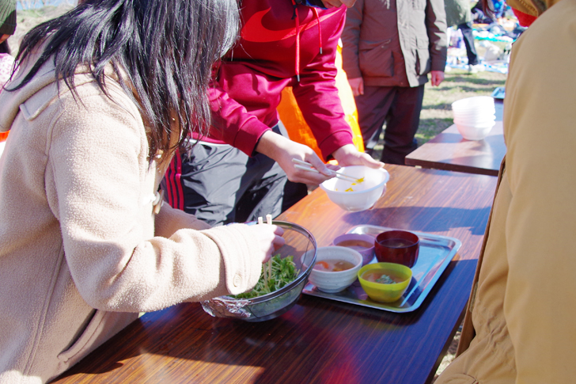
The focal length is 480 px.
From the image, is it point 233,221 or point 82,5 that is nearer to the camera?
point 82,5

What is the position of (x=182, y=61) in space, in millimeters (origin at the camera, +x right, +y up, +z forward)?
(-244, 303, 1112)

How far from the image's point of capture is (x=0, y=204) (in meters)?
1.04

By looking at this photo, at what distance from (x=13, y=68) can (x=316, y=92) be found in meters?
1.34

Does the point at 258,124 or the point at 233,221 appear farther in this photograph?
the point at 233,221

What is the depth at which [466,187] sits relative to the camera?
6.56 ft

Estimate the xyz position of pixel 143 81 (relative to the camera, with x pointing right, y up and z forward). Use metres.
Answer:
(-0.32, 0.24, 1.06)

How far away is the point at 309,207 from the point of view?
1914mm

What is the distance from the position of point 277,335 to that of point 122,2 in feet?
2.77

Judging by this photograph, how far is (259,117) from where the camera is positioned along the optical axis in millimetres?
2098

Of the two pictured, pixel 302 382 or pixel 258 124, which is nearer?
pixel 302 382

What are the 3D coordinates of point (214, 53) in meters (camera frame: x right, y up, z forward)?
(-0.18, 0.34, 1.19)

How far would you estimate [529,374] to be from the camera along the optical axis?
2.20 ft

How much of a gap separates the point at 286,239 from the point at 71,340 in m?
0.62

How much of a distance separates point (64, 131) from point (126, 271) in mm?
293

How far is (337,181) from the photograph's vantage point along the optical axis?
176cm

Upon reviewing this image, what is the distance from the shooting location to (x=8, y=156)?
1.00m

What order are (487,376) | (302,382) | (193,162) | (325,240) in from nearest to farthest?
(487,376), (302,382), (325,240), (193,162)

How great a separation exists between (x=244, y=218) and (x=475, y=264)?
125 centimetres

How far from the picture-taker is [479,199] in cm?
187

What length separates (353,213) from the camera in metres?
1.83

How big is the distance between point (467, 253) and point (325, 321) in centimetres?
55

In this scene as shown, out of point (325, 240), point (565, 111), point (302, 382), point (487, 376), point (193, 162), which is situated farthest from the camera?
point (193, 162)
